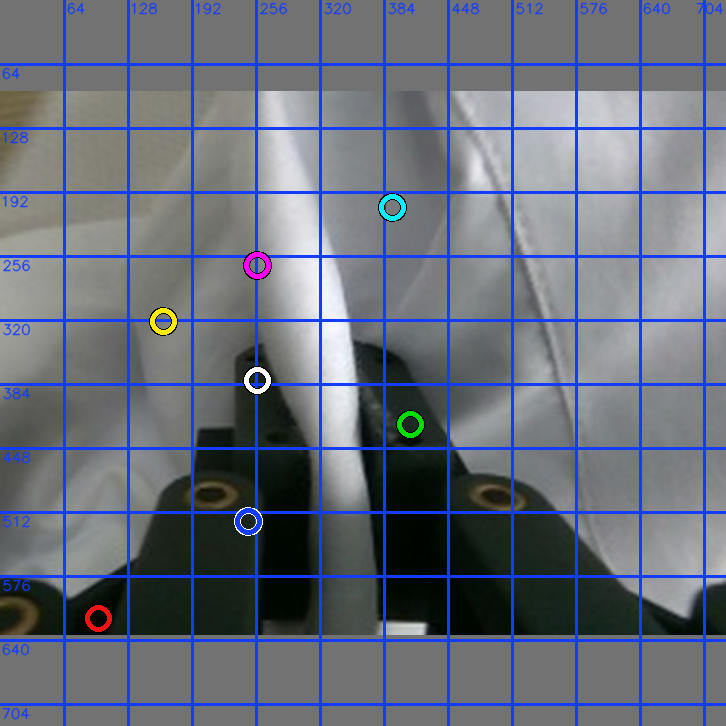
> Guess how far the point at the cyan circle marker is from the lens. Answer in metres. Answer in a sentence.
That's 0.11 m.
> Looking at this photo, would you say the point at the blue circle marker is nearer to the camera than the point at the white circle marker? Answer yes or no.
yes
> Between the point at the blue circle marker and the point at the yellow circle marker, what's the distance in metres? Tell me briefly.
approx 0.09 m
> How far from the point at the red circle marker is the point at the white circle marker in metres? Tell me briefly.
Best guess: 0.05 m.
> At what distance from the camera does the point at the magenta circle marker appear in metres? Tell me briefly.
Around 0.09 m.
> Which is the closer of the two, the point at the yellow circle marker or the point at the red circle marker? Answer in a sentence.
The nearer one is the point at the red circle marker.
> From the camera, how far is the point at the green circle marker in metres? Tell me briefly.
Depth: 0.08 m.
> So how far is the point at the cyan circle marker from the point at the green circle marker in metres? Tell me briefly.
approx 0.04 m
